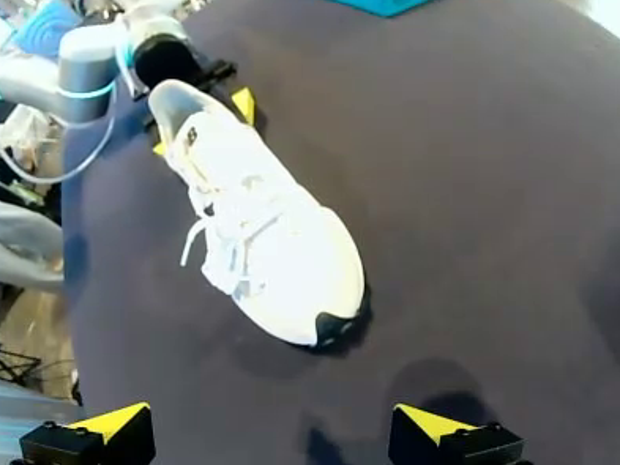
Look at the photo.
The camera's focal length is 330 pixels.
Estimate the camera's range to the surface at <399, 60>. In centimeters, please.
37 cm

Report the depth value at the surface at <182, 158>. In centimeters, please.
26 cm

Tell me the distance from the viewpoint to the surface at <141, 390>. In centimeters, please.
28 cm

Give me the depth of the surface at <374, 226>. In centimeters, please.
28 cm

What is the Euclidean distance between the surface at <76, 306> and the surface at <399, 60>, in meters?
0.55 m

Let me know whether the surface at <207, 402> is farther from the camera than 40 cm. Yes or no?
no

